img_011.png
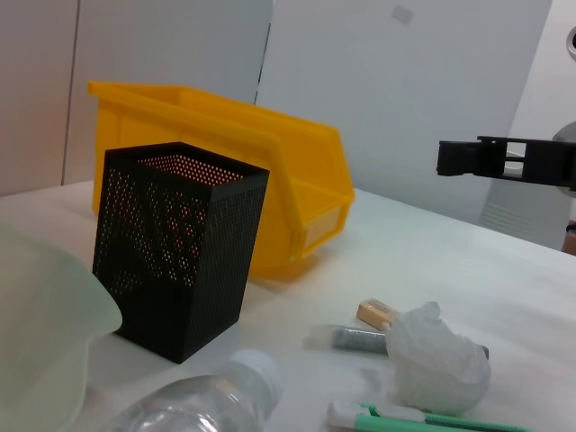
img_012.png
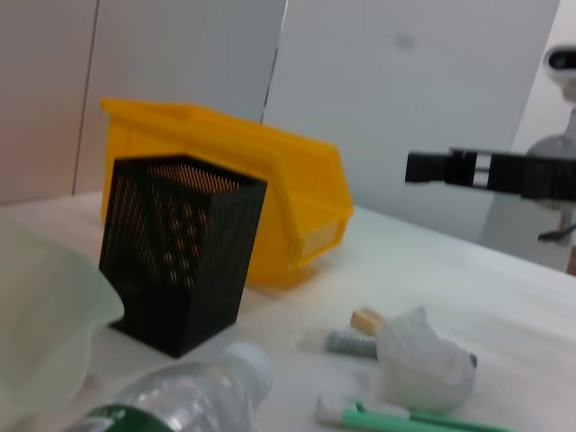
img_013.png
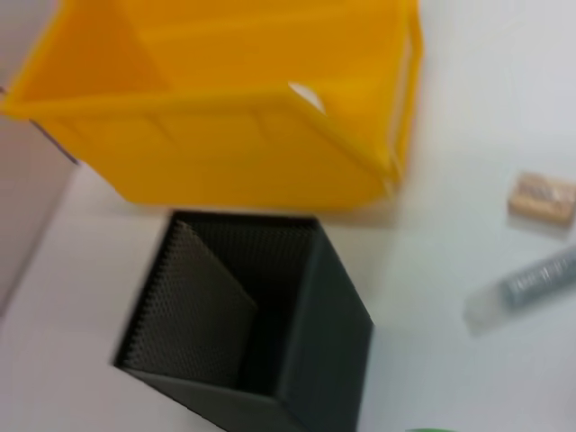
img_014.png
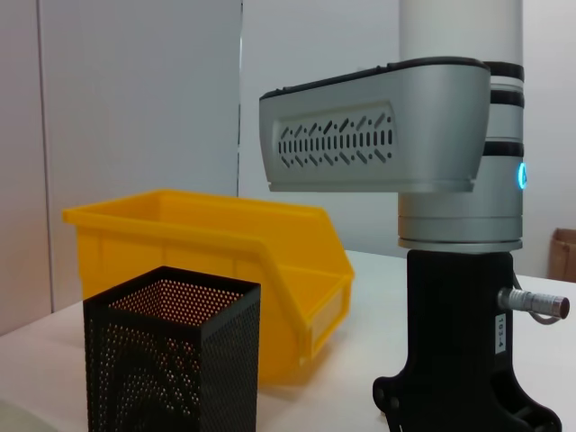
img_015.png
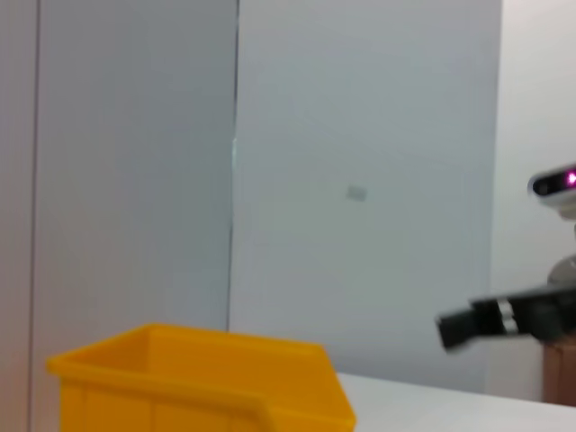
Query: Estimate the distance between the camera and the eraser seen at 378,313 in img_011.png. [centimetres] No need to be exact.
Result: Roughly 41 centimeters from the viewpoint.
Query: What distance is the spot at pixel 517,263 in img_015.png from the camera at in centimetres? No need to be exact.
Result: Approximately 235 centimeters.
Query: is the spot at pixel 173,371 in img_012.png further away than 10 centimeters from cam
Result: yes
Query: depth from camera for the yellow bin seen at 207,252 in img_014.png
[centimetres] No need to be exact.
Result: Looks like 41 centimeters.
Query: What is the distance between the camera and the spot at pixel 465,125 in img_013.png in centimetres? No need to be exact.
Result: Somewhere near 34 centimeters.
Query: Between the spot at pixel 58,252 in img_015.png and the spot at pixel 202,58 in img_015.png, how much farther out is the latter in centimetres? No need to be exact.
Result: Just about 25 centimeters.
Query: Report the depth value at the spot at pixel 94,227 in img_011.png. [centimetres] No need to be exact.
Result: Around 49 centimeters.
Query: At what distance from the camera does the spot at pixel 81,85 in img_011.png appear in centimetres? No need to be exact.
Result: 56 centimeters.
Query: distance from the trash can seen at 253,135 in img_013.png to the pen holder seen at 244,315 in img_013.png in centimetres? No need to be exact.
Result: Straight line: 10 centimeters.
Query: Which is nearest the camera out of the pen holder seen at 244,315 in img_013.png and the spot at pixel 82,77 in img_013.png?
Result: The pen holder seen at 244,315 in img_013.png.
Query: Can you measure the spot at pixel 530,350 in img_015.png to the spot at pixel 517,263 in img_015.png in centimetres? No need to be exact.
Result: roughly 39 centimeters
